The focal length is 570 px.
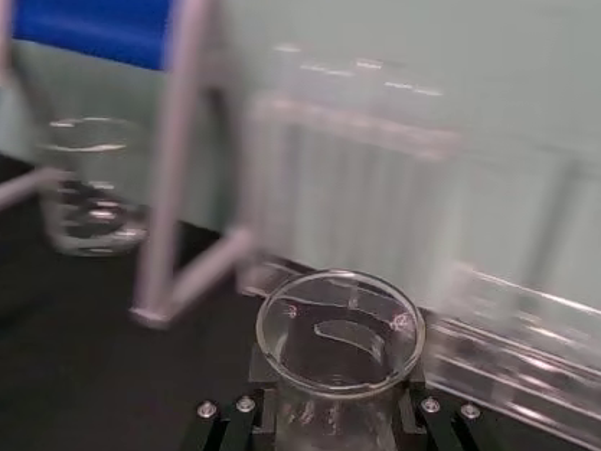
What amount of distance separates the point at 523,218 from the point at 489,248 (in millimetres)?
41

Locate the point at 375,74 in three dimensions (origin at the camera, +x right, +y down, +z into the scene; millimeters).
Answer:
(56, -114, 417)

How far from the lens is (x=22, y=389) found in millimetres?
412

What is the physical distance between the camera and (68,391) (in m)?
0.413

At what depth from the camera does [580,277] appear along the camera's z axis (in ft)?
1.467

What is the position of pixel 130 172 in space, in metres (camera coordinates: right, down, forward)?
(-0.163, -0.052, 0.545)

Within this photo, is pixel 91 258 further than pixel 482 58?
Yes

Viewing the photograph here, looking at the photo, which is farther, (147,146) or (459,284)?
(147,146)

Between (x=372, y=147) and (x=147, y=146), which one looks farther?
(x=147, y=146)

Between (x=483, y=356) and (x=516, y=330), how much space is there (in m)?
0.037

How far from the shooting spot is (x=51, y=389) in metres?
0.414

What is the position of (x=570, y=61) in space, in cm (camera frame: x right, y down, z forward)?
(18.9, -11.5, 38.5)

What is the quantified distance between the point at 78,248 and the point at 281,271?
0.199 m

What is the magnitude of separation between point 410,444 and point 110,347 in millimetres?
360

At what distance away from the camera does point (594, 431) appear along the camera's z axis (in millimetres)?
412

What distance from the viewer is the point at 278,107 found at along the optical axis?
0.450 metres

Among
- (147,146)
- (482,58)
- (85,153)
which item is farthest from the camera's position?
(147,146)

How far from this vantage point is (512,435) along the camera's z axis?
40.7 cm

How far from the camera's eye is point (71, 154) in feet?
1.684

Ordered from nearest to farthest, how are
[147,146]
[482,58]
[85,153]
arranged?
[482,58]
[85,153]
[147,146]

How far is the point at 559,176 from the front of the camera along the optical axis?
1.385ft

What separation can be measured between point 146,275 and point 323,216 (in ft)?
0.569

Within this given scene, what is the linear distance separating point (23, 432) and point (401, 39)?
38.8cm
